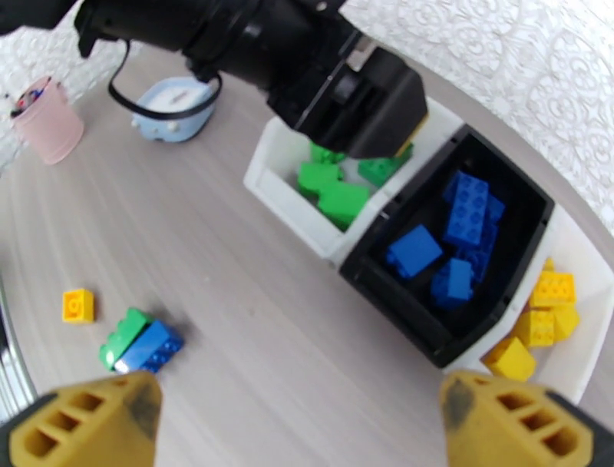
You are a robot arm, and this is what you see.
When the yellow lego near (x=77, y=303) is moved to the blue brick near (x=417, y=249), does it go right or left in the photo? Right
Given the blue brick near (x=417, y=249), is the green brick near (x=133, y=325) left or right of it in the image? Left
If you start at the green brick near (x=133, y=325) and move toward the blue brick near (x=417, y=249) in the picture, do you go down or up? Up
